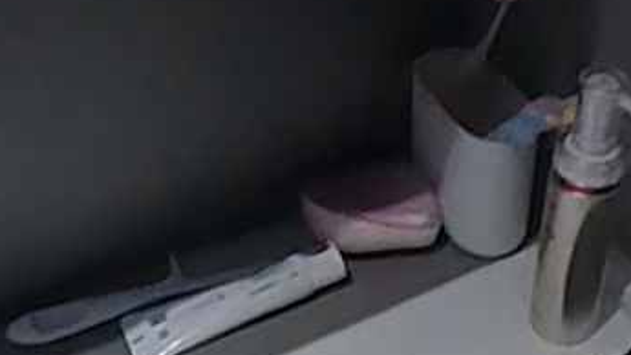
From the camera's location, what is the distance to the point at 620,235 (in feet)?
2.05

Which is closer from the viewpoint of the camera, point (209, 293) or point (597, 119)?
point (597, 119)

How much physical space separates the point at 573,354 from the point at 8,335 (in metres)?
0.34

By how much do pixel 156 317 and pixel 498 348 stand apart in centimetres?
20.8

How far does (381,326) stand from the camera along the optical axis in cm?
64.0

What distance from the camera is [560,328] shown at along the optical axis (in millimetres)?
623

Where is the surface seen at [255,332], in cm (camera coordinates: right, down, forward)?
(-3.7, 9.4, 63.6)

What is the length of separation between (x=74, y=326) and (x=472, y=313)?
0.800 feet

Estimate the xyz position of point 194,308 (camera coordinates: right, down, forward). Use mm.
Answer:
(-74, 80, 643)

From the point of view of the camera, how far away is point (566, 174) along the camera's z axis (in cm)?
56.2

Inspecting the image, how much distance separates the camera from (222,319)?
25.12 inches

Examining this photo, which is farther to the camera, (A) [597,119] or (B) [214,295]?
(B) [214,295]

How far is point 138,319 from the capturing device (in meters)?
0.64

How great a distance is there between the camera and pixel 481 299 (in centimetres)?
65.0

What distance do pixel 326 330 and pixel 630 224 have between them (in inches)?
7.73

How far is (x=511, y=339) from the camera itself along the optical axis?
62.4 centimetres

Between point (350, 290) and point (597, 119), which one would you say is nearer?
point (597, 119)

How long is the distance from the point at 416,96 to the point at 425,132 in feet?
0.09

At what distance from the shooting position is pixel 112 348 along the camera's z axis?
63.0 cm

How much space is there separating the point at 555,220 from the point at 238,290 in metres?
0.20

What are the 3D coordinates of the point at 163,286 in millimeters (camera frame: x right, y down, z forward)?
(-95, 68, 659)
